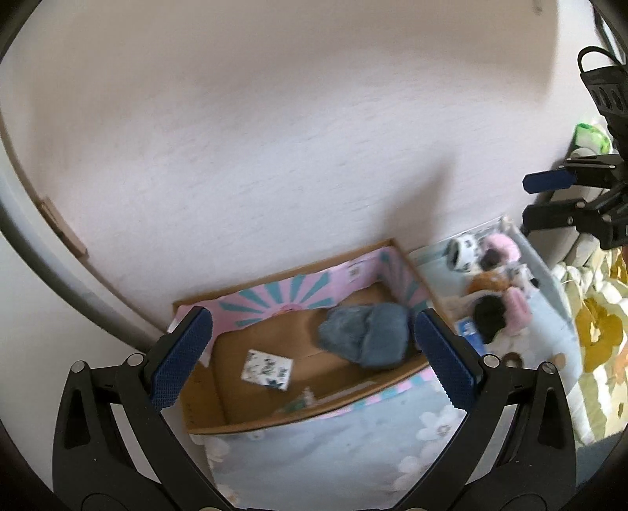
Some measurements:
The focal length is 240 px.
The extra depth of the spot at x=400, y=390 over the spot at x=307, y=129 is 83 millimeters.
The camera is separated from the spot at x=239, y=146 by 188 millimeters.
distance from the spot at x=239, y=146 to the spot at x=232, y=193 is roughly 49 millimeters
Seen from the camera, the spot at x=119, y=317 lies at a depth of 245 millimeters.
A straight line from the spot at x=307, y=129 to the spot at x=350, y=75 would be 63 millimeters long.
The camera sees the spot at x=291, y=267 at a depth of 317 millimeters.
